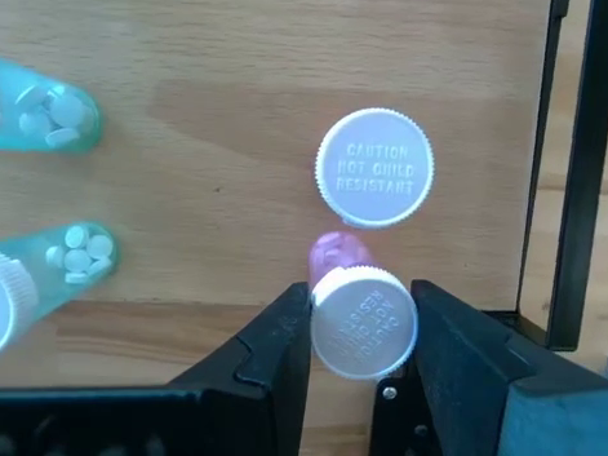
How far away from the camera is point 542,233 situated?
0.316 meters

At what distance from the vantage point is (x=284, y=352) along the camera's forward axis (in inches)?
2.69

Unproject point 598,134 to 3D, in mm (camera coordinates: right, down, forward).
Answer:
(89, -28, 121)

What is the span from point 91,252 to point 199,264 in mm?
37

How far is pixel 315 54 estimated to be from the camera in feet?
0.486

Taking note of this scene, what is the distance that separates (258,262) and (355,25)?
0.093 m

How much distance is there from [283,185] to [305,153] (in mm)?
14

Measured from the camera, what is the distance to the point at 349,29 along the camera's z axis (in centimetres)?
14.7

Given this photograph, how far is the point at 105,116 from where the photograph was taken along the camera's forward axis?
0.149 m

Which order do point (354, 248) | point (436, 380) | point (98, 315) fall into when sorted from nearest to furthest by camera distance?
point (436, 380)
point (354, 248)
point (98, 315)

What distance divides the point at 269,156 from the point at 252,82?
27 millimetres

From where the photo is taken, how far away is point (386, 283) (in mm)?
95

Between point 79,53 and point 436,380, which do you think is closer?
point 436,380

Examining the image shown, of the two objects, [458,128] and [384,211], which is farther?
[458,128]

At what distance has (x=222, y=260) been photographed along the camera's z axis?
0.517ft

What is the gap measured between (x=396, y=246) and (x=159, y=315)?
0.221 meters

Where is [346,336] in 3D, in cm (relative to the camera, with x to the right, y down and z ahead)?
(1.0, 2.5, 9.7)

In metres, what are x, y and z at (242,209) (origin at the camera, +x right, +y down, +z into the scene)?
(-0.022, -0.007, 0.155)

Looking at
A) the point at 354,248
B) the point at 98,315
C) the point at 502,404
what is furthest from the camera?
the point at 98,315

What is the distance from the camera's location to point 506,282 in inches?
6.37

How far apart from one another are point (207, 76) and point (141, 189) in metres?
0.046

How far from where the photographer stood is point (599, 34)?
11.7 centimetres

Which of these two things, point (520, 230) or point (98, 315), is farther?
point (98, 315)
